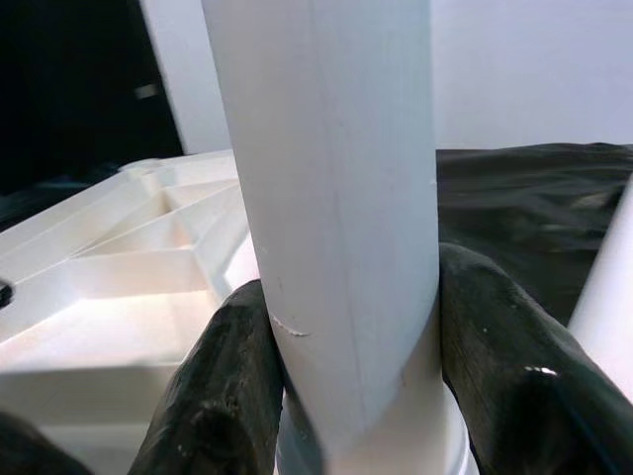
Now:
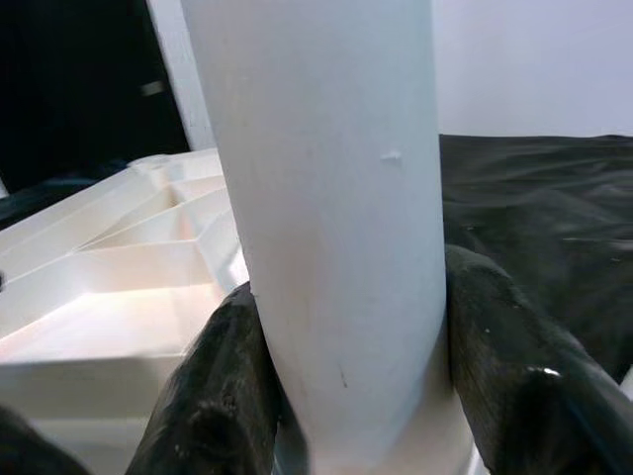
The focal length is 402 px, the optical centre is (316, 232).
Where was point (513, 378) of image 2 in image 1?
on the gripper
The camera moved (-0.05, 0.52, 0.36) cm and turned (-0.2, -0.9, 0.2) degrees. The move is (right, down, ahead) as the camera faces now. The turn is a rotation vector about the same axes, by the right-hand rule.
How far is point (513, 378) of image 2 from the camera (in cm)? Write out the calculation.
Match in image 1: it moves with the camera, so can't triangulate
Depth ~ 5.6 cm
